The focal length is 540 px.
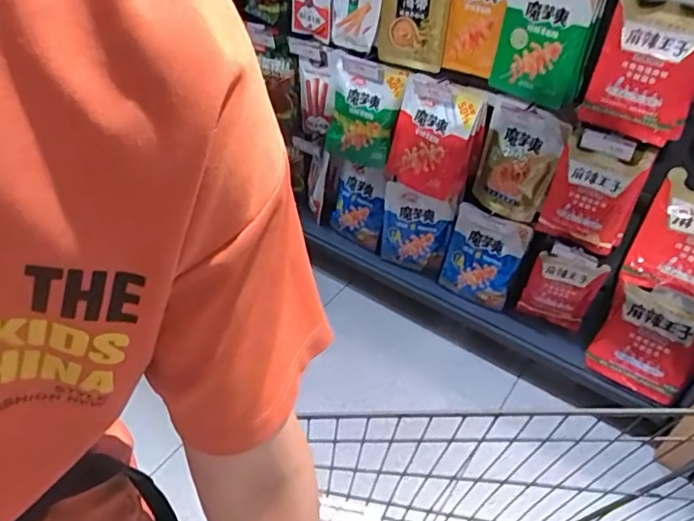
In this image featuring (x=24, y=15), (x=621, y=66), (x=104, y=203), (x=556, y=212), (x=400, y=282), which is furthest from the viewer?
(x=400, y=282)

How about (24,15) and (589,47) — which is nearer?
(24,15)

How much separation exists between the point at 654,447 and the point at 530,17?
2.786 feet

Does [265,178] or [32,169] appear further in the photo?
[265,178]

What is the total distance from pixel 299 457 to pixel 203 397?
0.305ft

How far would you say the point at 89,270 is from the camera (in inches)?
8.24

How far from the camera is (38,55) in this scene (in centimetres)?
17.6

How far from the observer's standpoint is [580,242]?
1254 mm

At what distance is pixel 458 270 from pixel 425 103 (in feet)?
1.474

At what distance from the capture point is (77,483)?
0.358 metres

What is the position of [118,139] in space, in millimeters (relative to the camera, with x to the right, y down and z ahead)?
(-80, -42, 191)

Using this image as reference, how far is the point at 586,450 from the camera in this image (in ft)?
2.050

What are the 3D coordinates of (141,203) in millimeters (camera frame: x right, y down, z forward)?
(-76, -21, 202)

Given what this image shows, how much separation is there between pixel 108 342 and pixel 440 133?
1214 mm

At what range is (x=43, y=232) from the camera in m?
0.193

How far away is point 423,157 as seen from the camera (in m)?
1.411

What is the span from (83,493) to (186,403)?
0.437 feet

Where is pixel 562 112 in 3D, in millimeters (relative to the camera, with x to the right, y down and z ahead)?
(462, -317, 1165)

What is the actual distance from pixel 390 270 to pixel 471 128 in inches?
18.72

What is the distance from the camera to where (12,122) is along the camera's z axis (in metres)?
0.179

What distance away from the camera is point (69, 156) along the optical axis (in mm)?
189

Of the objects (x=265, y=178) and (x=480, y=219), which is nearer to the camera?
(x=265, y=178)

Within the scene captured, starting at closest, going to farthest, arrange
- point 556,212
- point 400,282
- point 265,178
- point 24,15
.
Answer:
1. point 24,15
2. point 265,178
3. point 556,212
4. point 400,282
